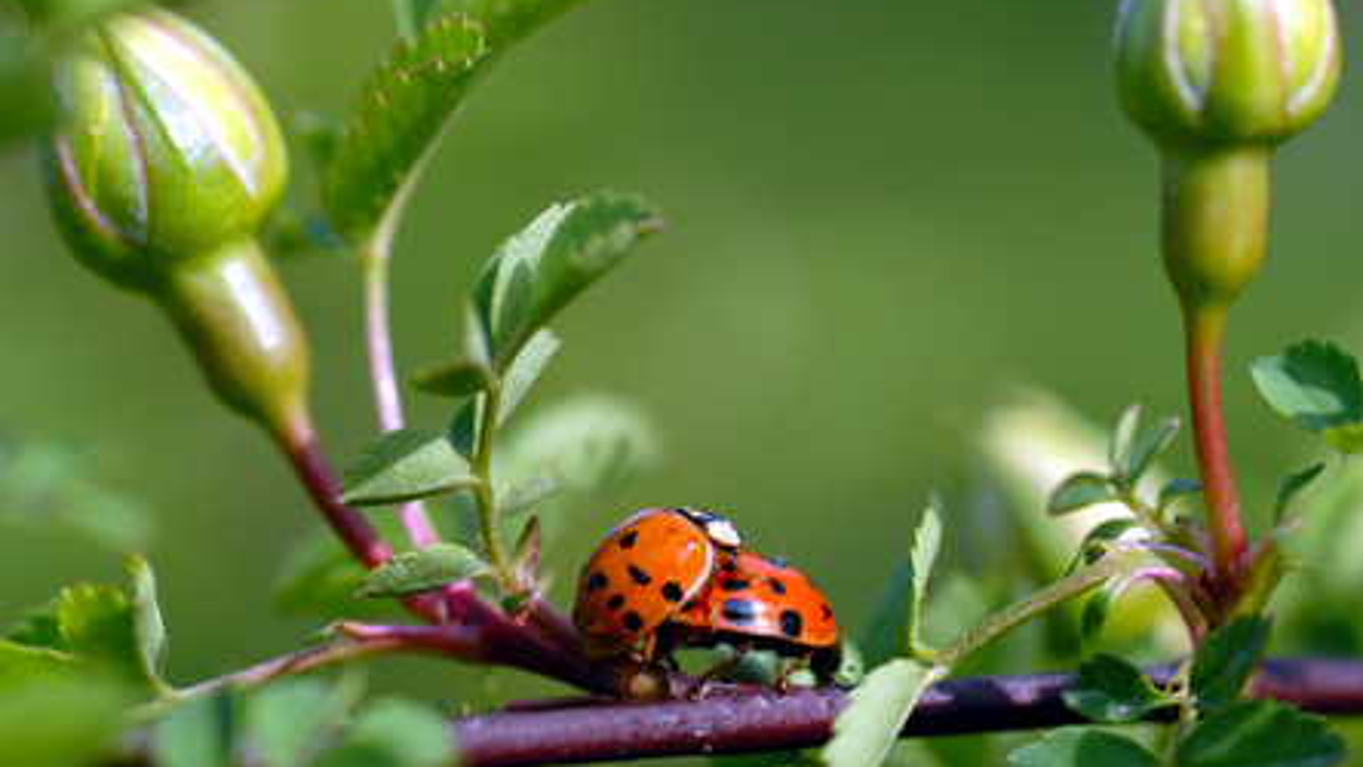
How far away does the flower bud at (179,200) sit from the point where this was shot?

3.5 in

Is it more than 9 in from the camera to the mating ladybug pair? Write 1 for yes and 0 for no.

0

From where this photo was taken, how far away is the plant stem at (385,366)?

3.8 in

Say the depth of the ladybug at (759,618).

3.5 in

